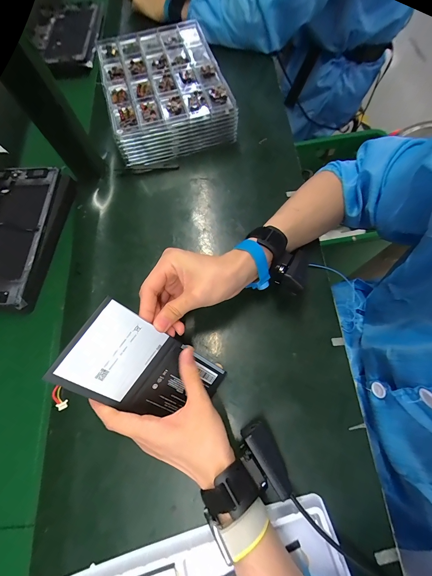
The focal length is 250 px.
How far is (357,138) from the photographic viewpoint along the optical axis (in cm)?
64.6

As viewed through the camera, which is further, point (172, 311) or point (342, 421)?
point (342, 421)

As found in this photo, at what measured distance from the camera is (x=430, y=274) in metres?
0.279

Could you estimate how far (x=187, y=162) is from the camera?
0.471 m

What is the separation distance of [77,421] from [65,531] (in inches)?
4.18

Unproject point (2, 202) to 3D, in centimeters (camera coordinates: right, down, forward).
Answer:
(-36.3, -14.5, 43.3)

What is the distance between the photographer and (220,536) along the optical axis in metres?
0.227

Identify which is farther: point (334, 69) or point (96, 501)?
point (334, 69)

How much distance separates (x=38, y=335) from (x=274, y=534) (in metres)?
0.419

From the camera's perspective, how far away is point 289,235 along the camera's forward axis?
0.335m

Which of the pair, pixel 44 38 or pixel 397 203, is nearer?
pixel 397 203

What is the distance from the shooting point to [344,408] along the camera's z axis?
0.315 meters

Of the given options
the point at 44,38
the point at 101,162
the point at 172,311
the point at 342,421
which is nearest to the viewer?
the point at 172,311

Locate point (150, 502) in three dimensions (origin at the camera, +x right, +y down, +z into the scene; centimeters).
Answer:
(-7.5, 24.7, 29.2)

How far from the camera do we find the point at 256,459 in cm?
26.9

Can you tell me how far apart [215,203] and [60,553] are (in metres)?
0.479

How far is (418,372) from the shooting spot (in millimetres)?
249

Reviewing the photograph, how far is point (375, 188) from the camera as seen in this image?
1.029ft

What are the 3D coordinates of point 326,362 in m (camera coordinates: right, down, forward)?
(0.146, 0.098, 0.335)

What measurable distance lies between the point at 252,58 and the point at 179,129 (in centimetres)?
26.6

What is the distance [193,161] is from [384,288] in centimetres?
37.8

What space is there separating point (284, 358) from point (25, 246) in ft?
1.391

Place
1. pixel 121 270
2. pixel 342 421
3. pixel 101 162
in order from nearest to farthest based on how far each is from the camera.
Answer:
pixel 342 421 < pixel 121 270 < pixel 101 162
